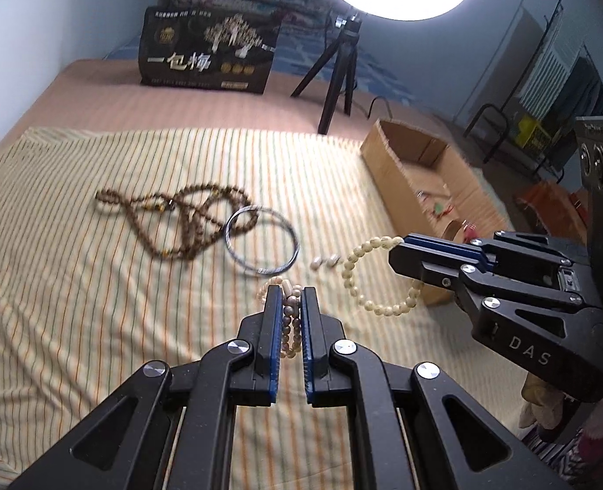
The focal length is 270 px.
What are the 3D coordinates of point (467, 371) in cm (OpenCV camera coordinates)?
(18.2, 14.0, 23.1)

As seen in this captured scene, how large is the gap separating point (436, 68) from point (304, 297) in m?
2.109

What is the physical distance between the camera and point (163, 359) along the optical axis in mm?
167

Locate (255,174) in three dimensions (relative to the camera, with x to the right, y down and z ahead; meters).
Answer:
(-0.052, -0.081, 0.298)

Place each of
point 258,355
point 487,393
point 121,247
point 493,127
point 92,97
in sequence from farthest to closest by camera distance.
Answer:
1. point 493,127
2. point 92,97
3. point 487,393
4. point 121,247
5. point 258,355

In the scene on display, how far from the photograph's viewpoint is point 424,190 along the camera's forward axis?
37.7 cm

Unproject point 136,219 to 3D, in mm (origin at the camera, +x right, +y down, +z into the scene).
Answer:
(-152, -21, 216)

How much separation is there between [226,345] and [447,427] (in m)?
0.069

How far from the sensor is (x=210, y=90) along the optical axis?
392 millimetres

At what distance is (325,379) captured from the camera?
0.073 metres

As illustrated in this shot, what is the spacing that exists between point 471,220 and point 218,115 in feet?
1.370

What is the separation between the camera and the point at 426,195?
374mm

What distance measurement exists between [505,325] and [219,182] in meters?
0.278

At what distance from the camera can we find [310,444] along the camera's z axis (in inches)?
6.39

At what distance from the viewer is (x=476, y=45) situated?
125.4 cm

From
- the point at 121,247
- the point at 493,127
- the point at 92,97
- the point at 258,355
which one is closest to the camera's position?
the point at 258,355

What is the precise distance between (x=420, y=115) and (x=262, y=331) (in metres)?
0.747

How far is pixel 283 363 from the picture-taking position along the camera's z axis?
195mm

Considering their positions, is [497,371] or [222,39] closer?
[497,371]

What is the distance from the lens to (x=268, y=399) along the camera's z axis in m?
0.070

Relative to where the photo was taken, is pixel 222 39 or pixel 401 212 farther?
pixel 222 39

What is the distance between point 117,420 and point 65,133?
0.383 m

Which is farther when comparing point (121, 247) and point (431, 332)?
point (431, 332)
